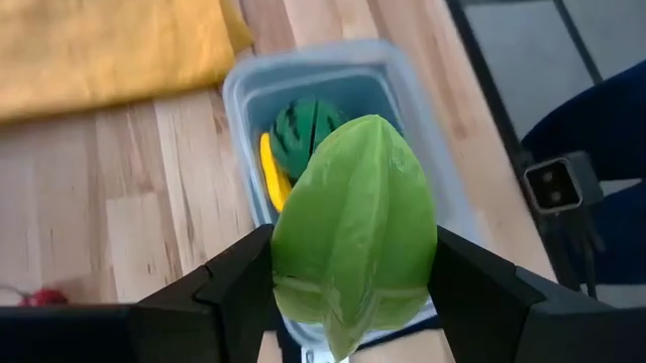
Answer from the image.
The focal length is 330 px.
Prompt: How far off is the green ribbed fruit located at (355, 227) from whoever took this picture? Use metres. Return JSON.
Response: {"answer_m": 0.086}

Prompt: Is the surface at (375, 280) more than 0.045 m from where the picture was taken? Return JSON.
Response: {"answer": true}

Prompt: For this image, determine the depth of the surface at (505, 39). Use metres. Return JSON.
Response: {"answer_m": 1.495}

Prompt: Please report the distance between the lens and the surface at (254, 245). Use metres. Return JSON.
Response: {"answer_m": 0.087}

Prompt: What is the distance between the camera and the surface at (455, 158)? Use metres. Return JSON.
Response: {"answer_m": 0.315}

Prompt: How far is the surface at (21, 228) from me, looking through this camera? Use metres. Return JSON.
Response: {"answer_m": 0.228}

